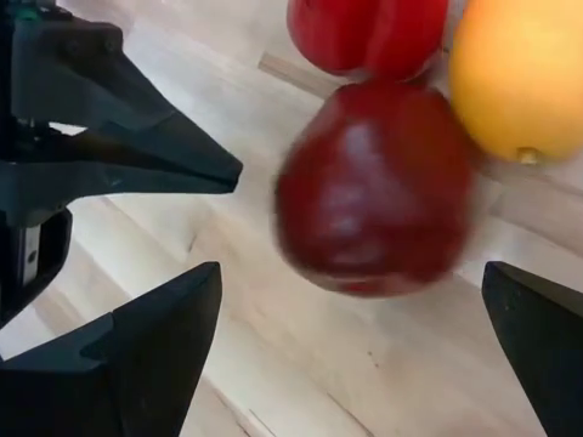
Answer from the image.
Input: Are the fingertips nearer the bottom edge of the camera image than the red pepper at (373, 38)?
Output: yes
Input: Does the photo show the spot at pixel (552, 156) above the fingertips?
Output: yes
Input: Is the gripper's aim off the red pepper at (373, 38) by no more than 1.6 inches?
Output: no
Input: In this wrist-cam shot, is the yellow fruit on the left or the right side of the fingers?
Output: right
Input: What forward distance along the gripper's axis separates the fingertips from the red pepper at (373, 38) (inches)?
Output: 2.8 inches
